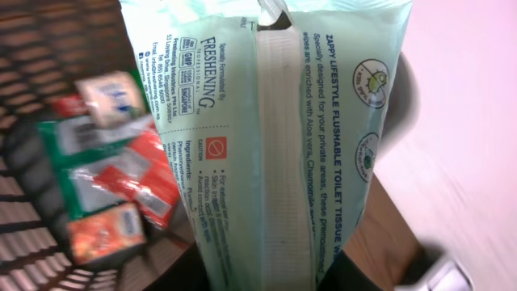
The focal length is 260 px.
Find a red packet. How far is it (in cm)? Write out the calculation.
Pixel: (107, 233)
Edge pixels: (98, 213), (112, 253)
Size in the image = sqrt((112 - 98)^2 + (253 - 213)^2) = 42 px
Real size ≈ 5.1 cm
Depth = focal length * real size / size in the image = 260 * 5.1 / 42 = 31.6 cm
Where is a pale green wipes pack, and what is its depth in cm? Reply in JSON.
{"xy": [268, 72], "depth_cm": 7.0}
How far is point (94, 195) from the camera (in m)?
0.342
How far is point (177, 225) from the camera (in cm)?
37.0
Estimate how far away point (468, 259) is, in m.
0.531
